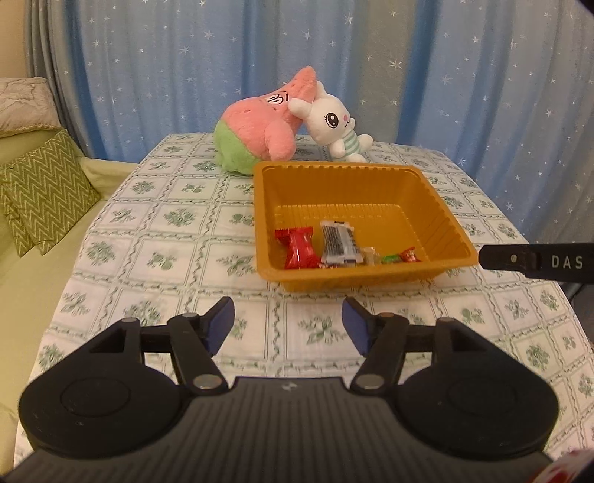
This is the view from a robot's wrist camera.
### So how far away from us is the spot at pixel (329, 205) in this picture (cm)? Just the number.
43.4

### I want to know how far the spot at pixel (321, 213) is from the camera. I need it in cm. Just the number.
41.9

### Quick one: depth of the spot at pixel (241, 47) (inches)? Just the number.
27.4

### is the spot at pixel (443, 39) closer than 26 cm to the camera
nope

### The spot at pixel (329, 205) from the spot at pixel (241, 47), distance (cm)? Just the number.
62.4

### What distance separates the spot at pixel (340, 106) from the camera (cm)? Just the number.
48.4

